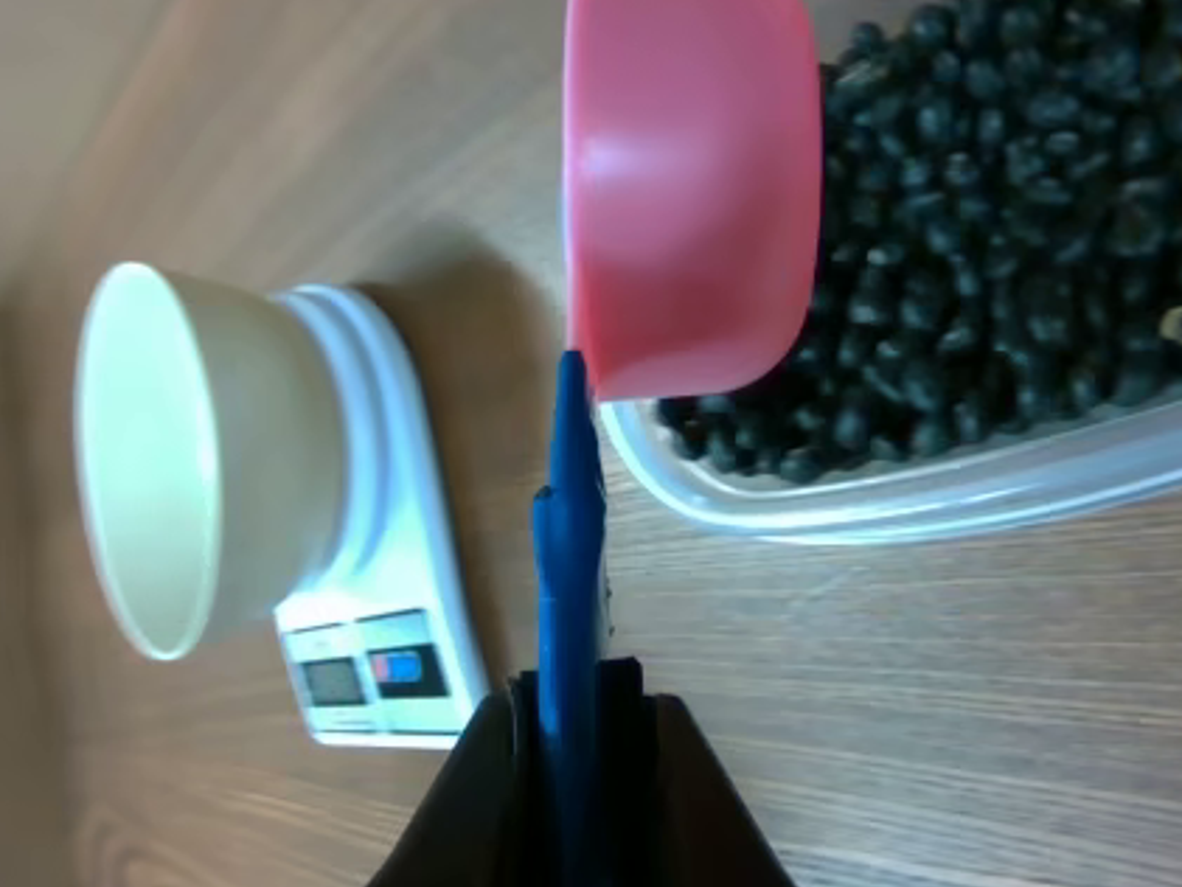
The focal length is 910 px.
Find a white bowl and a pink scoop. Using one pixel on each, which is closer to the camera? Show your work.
White bowl: at (211, 425), depth ≈ 32.2 cm
Pink scoop: at (692, 71), depth ≈ 12.0 cm
Comparison: 12.0 < 32.2
Answer: pink scoop
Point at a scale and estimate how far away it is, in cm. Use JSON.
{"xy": [372, 630], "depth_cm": 41.2}
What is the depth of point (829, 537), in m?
0.18
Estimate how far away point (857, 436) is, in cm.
18.6
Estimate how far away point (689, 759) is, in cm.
7.6
